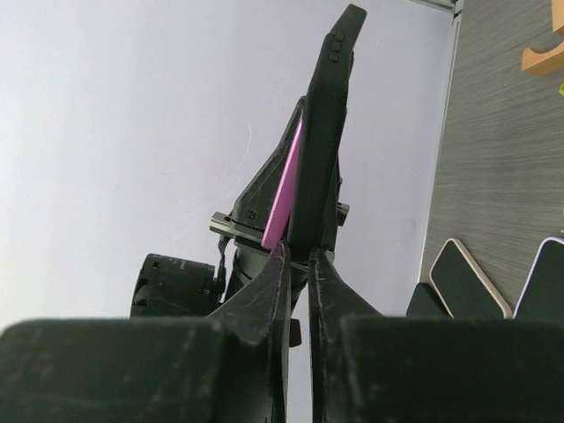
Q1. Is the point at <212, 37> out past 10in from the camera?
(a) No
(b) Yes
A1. (b) Yes

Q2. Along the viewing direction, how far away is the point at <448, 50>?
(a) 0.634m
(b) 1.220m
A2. (a) 0.634m

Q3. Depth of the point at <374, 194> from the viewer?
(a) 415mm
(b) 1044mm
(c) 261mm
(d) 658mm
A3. (d) 658mm

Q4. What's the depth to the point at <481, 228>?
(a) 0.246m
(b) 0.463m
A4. (b) 0.463m

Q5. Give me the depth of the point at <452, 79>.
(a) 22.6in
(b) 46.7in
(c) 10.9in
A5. (a) 22.6in

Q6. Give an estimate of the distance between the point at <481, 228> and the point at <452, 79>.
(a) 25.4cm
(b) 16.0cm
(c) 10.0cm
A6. (a) 25.4cm

